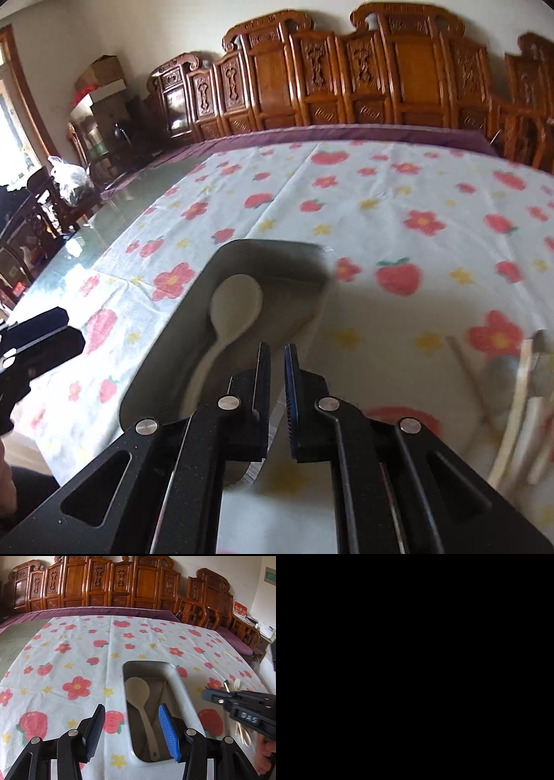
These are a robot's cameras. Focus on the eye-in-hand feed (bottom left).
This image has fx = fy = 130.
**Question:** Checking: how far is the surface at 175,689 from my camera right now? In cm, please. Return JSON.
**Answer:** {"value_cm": 29.1}

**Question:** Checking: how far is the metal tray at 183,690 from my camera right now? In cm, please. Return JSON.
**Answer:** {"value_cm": 25.6}

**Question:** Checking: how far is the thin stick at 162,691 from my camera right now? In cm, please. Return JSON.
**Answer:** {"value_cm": 30.9}

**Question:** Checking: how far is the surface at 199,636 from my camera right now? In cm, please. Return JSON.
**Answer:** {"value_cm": 62.1}

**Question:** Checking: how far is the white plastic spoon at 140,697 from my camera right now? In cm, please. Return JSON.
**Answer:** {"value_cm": 26.3}

